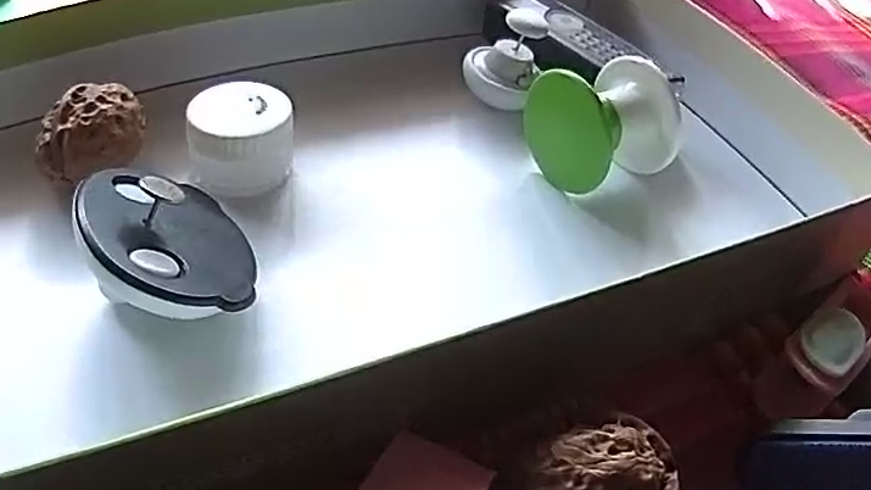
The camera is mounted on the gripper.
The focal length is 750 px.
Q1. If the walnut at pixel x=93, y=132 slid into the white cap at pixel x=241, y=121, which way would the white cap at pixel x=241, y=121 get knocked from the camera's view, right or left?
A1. right

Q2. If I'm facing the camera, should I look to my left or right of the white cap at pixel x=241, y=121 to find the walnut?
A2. right

